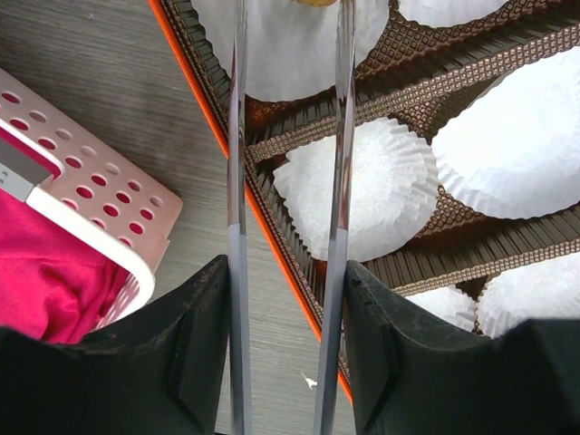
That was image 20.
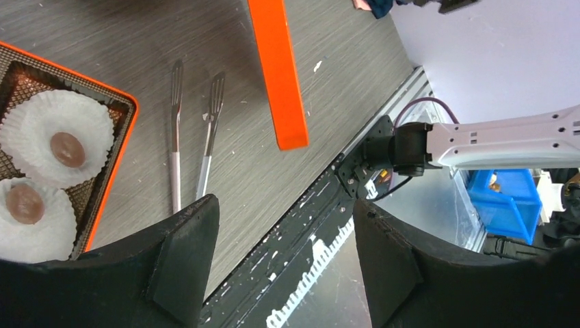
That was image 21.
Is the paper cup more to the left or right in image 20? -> right
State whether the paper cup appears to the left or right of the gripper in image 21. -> left
